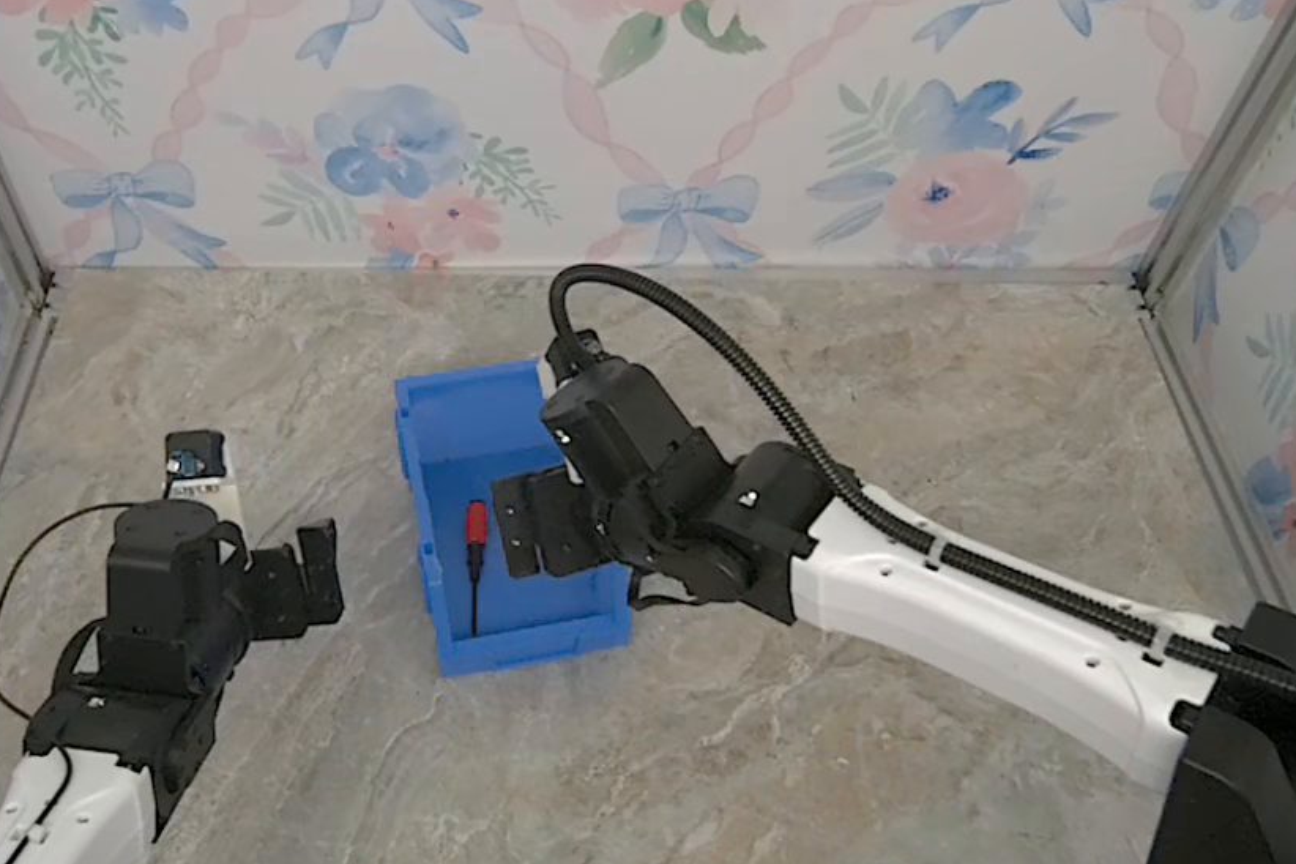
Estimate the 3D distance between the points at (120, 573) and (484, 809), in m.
0.384
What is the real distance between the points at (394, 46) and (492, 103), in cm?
10.7
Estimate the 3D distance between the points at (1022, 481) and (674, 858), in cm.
47.7
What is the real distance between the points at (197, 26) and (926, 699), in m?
0.840
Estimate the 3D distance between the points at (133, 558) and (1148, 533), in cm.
85.4
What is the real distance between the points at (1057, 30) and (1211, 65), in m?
0.153
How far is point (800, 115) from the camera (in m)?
1.113
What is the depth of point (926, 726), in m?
0.924
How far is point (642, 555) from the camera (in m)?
0.656
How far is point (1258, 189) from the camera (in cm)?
110.4
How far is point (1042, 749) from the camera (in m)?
0.911
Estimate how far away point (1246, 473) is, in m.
1.125
